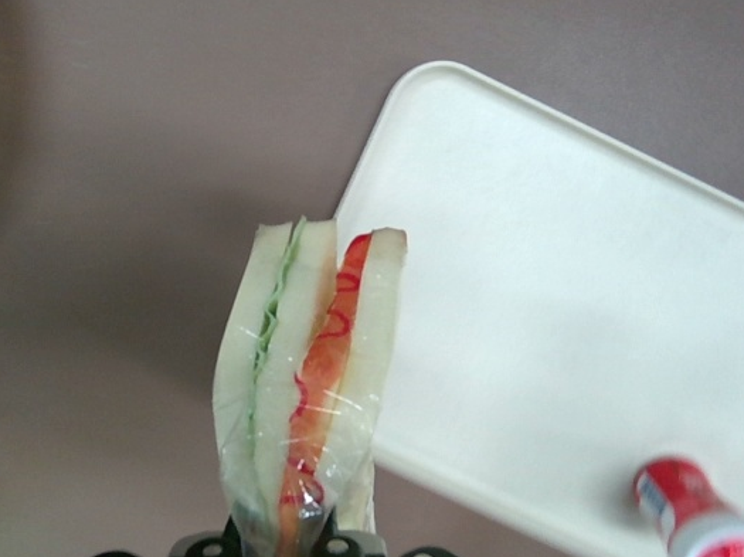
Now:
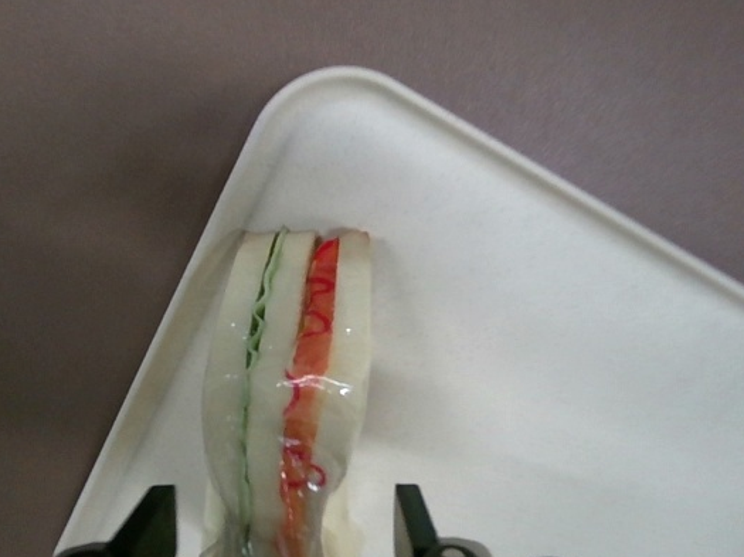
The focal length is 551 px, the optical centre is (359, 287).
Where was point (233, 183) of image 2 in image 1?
[369, 139]
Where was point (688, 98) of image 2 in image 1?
[637, 70]
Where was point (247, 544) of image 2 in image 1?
moved
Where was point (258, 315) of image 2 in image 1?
moved
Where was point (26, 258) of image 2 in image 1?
[246, 193]
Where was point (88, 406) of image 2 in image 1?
hidden
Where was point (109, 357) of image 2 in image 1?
hidden
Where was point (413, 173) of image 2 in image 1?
[474, 126]
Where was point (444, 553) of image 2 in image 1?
on the gripper
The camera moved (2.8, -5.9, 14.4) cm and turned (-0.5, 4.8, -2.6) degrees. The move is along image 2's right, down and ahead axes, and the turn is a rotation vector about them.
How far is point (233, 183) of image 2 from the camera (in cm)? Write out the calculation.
Same point in image 1: (369, 139)
Lens distortion: small
Corrected for the turn = (369, 139) rotated by (0.5, -4.8, 2.6) degrees = (330, 133)
Parallax in x = 330 − 233 = 97 px
Pixels from centre = 330 − 359 = -29 px
Depth = (focal length × move right − pixels from centre × move ahead) / parallax = (551 × 2.8 − (-29) × 14.4) / 97 = (1542.8 − (-417.6)) / 97 = 1960.4 / 97 = 20.2 cm
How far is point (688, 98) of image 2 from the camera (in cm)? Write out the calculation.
Same point in image 1: (637, 70)
Lens distortion: small
Corrected for the turn = (637, 70) rotated by (0.5, -4.8, 2.6) degrees = (591, 84)
Parallax in x = 591 − 688 = -97 px
Pixels from centre = 591 − 359 = 232 px
Depth = (focal length × move right − pixels from centre × move ahead) / parallax = (551 × 2.8 − 232 × 14.4) / (-97) = (1542.8 − 3340.8) / (-97) = -1798 / (-97) = 18.5 cm
